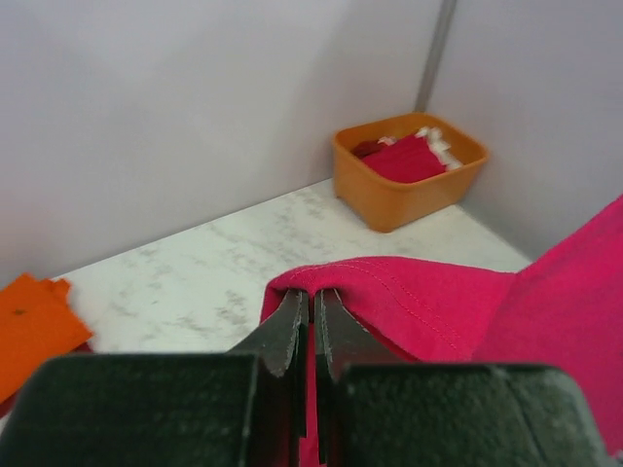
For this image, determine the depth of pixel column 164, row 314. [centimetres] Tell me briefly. Looks like 77 centimetres.
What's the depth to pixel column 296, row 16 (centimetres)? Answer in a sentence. Pixel column 296, row 16 sits about 76 centimetres away.
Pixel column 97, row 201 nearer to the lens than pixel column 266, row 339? no
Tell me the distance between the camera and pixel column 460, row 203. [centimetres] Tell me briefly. Looks like 108 centimetres.
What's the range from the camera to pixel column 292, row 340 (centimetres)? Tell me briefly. Estimated at 8 centimetres.
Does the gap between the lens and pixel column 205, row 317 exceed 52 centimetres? yes
